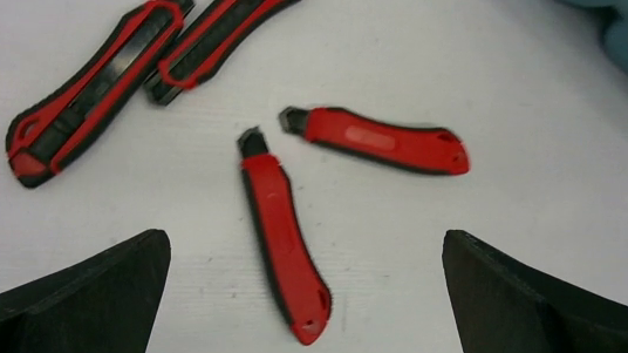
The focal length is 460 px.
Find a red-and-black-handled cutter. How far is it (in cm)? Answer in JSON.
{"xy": [57, 129], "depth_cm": 26.8}
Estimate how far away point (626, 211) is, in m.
0.48
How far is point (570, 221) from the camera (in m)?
0.45
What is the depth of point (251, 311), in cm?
33.4
